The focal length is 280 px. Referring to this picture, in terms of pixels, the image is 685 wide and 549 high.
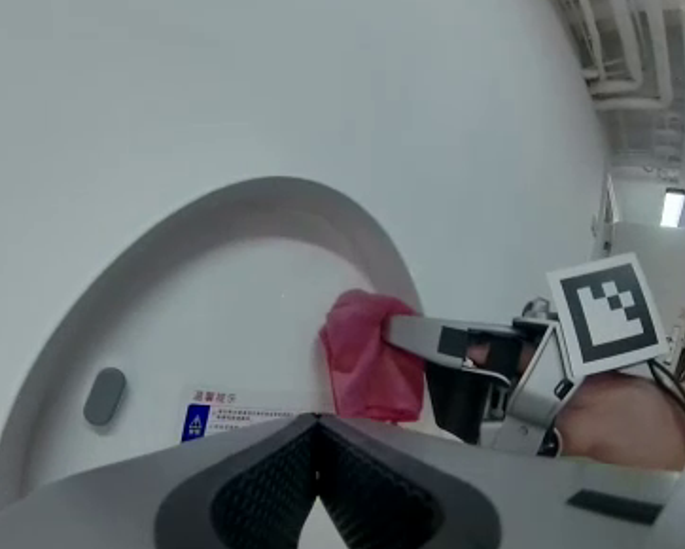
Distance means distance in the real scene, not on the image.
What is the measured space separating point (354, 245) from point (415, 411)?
15.7 cm

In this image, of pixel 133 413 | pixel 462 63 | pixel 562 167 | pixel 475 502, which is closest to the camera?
pixel 475 502

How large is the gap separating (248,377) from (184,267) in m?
0.099

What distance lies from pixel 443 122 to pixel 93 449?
69.7cm

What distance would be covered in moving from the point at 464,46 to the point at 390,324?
711 mm

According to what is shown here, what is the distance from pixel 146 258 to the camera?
0.148 m

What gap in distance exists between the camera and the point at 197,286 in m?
0.184

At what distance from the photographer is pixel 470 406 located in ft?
0.627

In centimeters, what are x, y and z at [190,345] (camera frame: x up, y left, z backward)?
(-5.0, 10.6, -17.9)

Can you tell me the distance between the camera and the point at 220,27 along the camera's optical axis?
10.87 inches

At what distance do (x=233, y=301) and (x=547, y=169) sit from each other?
3.923ft

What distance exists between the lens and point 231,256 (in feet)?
0.661

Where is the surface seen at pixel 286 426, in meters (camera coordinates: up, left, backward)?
(-0.054, 0.019, -0.092)

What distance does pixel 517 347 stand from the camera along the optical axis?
16.8cm

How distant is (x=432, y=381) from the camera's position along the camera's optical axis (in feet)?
0.718

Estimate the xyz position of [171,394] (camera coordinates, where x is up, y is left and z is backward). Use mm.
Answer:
(-84, 118, -168)

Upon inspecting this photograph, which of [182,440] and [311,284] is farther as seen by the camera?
[311,284]

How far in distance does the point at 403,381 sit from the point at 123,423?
0.690ft

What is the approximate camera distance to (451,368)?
0.195 meters

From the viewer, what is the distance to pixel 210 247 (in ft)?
0.621

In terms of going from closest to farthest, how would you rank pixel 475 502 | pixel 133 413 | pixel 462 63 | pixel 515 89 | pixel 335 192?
pixel 475 502
pixel 133 413
pixel 335 192
pixel 462 63
pixel 515 89

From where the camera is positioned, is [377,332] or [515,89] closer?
[377,332]

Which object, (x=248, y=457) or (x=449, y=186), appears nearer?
(x=248, y=457)
